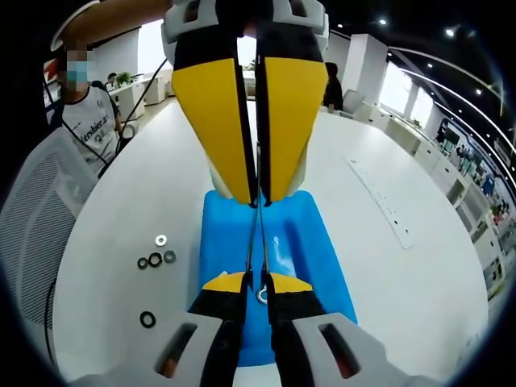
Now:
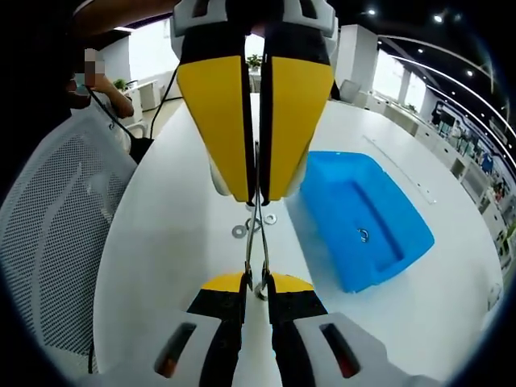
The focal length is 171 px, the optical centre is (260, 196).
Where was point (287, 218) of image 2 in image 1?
[186, 259]
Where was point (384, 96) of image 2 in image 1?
[390, 109]
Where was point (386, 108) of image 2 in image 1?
[389, 122]
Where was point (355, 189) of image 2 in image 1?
[287, 232]
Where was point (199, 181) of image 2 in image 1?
[132, 207]
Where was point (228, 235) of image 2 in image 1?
[134, 264]
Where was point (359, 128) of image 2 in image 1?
[341, 145]
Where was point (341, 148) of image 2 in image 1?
hidden
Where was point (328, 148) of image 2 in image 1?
hidden
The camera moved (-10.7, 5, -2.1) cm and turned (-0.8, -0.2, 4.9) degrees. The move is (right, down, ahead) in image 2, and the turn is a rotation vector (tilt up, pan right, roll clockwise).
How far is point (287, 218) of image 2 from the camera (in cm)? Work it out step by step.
Match in image 1: (186, 259)
Lens distortion: too large to triangulate
Estimated depth ≈ 19.2 cm
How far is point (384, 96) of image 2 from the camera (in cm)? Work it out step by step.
Match in image 1: (390, 109)
Lens distortion: too large to triangulate
Estimated depth ≈ 285.3 cm
